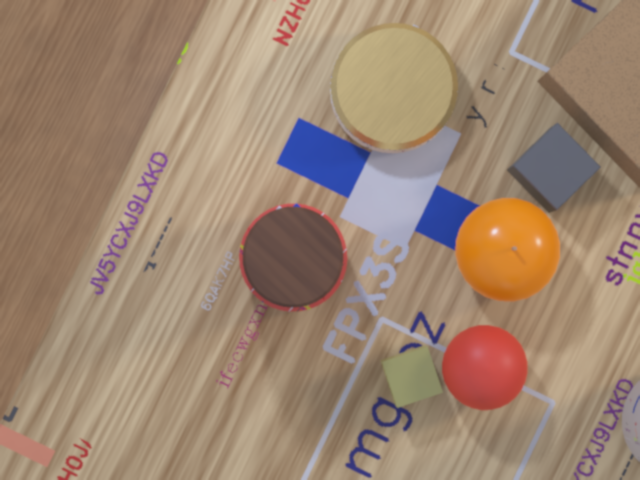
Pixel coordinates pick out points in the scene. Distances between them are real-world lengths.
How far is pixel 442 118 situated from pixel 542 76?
0.07 m

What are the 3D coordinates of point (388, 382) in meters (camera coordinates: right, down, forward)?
(0.046, 0.095, 1.159)

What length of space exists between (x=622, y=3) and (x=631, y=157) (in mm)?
101

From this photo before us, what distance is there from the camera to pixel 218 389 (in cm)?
118.0

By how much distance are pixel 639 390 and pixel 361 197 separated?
22.7 cm

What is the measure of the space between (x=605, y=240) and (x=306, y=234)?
23.1cm

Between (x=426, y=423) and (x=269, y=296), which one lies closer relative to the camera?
(x=269, y=296)

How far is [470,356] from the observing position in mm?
1129

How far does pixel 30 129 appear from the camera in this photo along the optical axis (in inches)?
84.06

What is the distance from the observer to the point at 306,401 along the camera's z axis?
1.18 metres

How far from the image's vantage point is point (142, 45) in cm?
213.9

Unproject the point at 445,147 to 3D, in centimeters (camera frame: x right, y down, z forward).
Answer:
(8.6, -6.3, 118.6)

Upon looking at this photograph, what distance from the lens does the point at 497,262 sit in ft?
3.68

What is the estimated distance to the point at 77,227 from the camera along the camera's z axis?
2.13 m

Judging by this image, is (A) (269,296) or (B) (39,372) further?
(B) (39,372)

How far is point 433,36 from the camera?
115.6 cm
